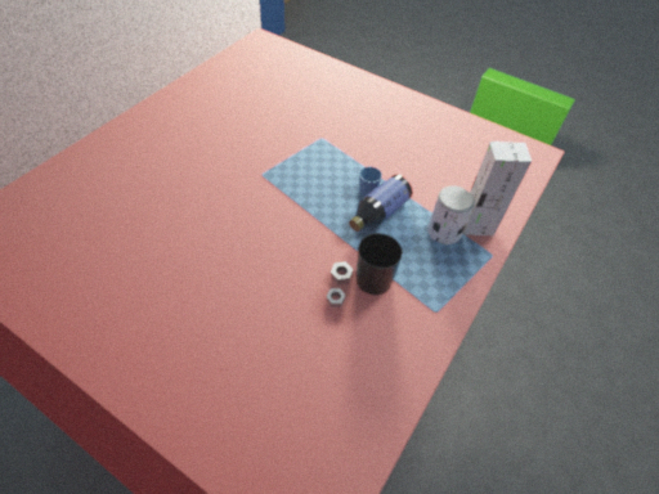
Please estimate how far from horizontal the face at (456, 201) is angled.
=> around 1 deg
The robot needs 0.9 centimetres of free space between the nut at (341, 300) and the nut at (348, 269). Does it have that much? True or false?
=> true
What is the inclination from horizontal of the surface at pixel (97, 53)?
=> around 90 deg
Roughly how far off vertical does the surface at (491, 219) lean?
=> around 0 deg
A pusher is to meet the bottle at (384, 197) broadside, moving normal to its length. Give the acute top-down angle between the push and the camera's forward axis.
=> around 47 deg
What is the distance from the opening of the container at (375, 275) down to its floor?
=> around 9.3 centimetres
